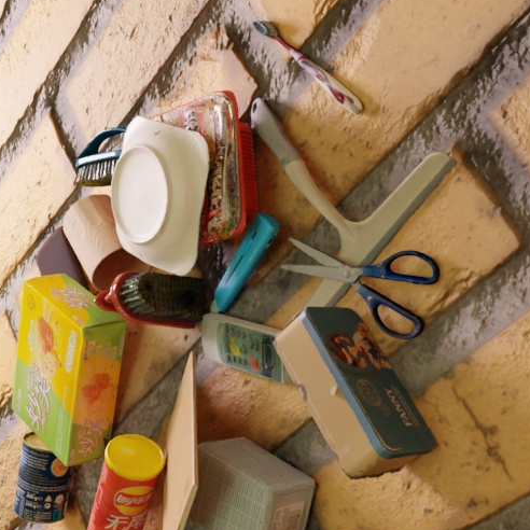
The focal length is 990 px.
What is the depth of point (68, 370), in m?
1.282
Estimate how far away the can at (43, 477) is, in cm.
137.7
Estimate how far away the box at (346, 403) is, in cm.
95.0
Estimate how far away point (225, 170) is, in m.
1.090
